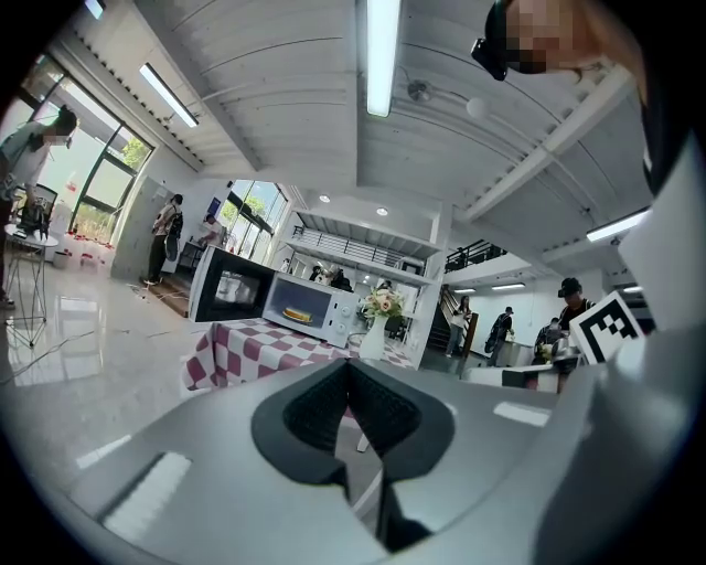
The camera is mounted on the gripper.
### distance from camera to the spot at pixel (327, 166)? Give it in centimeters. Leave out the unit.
239.9

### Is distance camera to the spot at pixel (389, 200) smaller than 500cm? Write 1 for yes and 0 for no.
1

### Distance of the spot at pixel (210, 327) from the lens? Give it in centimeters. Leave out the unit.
48.2

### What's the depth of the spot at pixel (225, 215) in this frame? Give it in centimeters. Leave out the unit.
388.0

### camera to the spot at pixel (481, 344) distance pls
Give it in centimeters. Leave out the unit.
404.5

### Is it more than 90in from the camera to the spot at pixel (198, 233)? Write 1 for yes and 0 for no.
1

